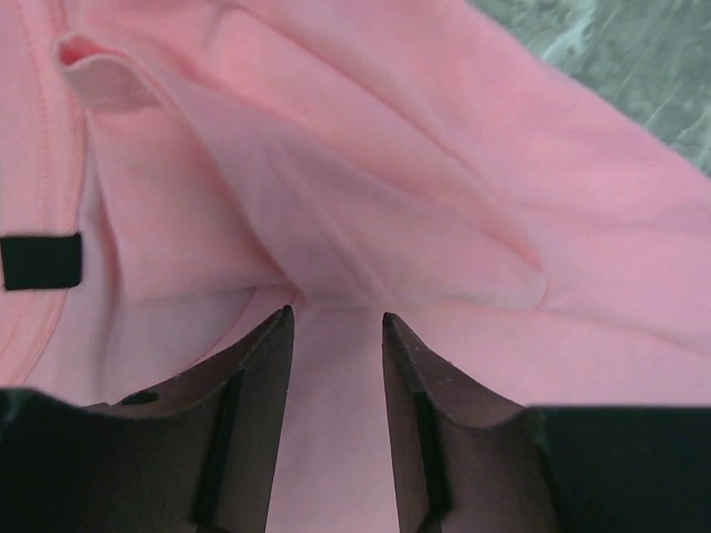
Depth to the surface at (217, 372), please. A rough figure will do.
9 cm.
